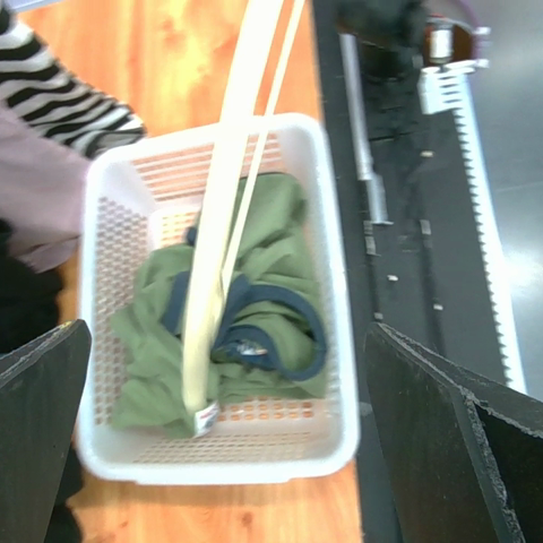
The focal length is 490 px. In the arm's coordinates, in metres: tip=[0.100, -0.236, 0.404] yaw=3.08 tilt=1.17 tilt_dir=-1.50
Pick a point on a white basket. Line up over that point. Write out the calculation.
White basket: pixel (279, 440)
Going straight down, the gripper lands at: (332, 388)
Error right in the picture: about -0.056 m
Error up in the picture: about -0.050 m
Picture right, in the arm's axes = (cos(yaw), sin(yaw)) = (cos(3.08), sin(3.08)) = (-0.998, 0.062)
Picture up, in the arm's axes = (-sin(yaw), cos(yaw)) = (-0.062, -0.998)
Move = error right * picture right + error up * picture up = -0.056 * (-0.998, 0.062) + (-0.050) * (-0.062, -0.998) = (0.059, 0.046) m
Target = tip + move = (0.100, -0.236) + (0.059, 0.046) = (0.159, -0.190) m
Distance to move = sqrt(0.059^2 + 0.046^2) = 0.075 m
Lined up already (within 0.02 m)? 0.075 >= 0.02, so no
